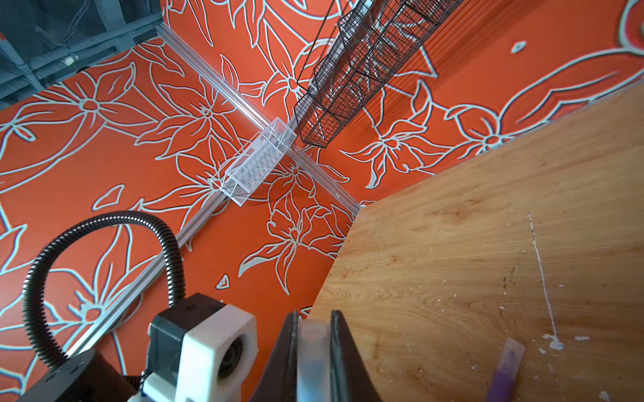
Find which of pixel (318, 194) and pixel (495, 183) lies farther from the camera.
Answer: The farther one is pixel (318, 194).
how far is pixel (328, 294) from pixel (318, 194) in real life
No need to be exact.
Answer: About 0.35 m, straight-line.
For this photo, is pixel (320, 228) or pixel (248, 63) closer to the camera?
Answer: It's pixel (248, 63).
